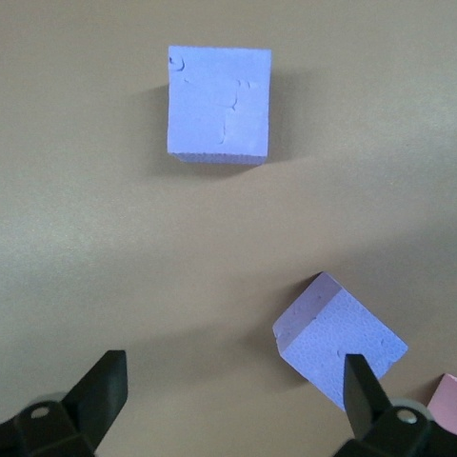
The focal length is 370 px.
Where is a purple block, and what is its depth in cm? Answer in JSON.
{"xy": [327, 326], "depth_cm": 22.7}
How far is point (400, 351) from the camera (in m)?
0.23
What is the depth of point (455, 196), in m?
0.28
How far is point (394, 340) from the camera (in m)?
0.23
